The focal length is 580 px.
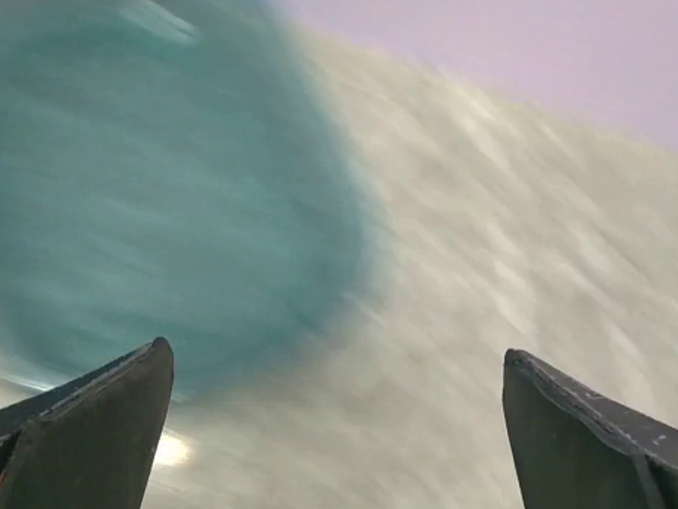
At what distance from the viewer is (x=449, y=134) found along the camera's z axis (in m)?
0.562

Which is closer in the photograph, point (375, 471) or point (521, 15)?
point (375, 471)

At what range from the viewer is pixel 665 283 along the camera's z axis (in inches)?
22.84

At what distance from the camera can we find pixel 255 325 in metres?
0.426

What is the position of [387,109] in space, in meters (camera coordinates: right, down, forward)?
(0.046, -0.136, 0.550)

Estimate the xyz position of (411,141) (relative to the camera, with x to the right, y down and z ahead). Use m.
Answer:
(0.067, -0.104, 0.543)

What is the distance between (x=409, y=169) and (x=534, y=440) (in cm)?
42.7

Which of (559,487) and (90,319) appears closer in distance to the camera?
(559,487)

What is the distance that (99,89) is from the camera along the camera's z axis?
1.519 feet

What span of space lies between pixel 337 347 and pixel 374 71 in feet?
0.913

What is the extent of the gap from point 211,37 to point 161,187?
6.18 inches

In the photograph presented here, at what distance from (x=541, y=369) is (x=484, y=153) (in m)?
0.474

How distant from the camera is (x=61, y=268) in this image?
0.399 m

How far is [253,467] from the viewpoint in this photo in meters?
0.385

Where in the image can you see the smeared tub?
(141, 184)

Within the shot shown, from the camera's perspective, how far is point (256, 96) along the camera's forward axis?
1.665 ft

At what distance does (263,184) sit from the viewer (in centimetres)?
47.5
